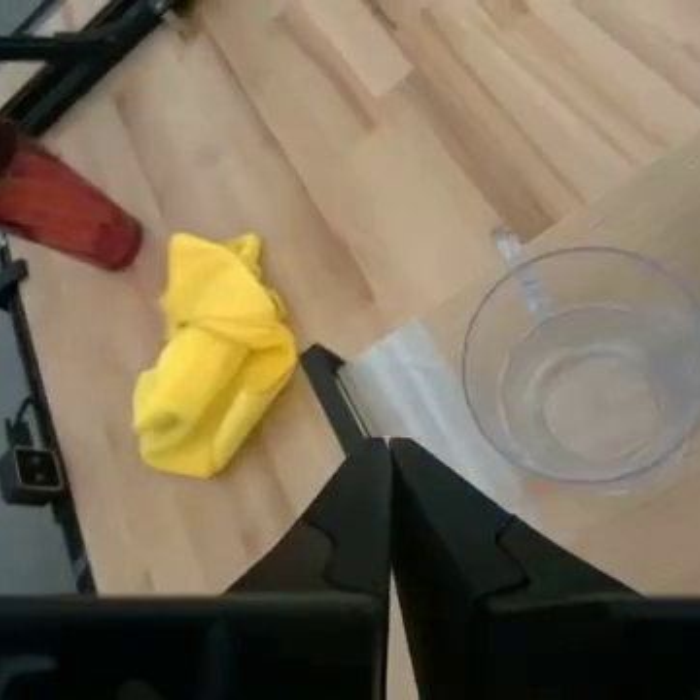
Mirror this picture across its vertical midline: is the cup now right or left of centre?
Left
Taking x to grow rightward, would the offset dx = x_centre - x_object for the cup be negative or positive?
Negative
